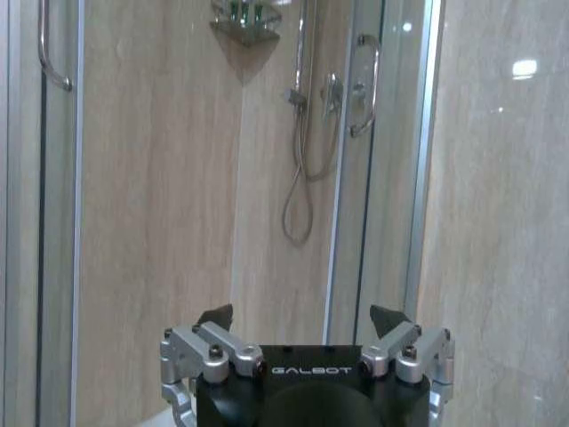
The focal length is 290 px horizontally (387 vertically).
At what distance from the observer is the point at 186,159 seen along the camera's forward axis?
3.991 feet

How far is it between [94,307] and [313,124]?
3.064 ft

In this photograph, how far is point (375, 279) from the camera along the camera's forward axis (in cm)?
99.4

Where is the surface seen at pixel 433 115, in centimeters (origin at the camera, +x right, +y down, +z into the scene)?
(43.7, -22.7, 86.6)

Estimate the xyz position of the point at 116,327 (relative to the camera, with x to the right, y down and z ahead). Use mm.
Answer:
(-620, 304, 1051)

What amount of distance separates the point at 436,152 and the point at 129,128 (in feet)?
3.366

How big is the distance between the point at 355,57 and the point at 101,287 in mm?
983

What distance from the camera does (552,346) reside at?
707 mm

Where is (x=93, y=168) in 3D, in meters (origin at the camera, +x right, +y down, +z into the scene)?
(-0.642, -0.119, 0.958)

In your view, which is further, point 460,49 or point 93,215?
point 93,215

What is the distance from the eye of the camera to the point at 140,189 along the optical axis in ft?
3.544

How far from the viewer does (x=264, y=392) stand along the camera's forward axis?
118 mm

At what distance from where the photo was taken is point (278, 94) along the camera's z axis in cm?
127.9

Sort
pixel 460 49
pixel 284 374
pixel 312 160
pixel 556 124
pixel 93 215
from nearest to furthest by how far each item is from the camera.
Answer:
pixel 284 374, pixel 556 124, pixel 460 49, pixel 93 215, pixel 312 160

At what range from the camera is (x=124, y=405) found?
3.564 feet

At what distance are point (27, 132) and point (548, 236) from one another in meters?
1.381

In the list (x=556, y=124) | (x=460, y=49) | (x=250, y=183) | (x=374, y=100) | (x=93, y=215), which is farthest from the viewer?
(x=250, y=183)

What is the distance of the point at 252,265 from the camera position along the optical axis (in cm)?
135.6

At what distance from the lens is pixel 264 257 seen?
1306mm

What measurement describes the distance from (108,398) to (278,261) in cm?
73.7

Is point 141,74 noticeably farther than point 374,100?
Yes

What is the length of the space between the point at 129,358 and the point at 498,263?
1.244m

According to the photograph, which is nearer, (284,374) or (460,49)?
(284,374)
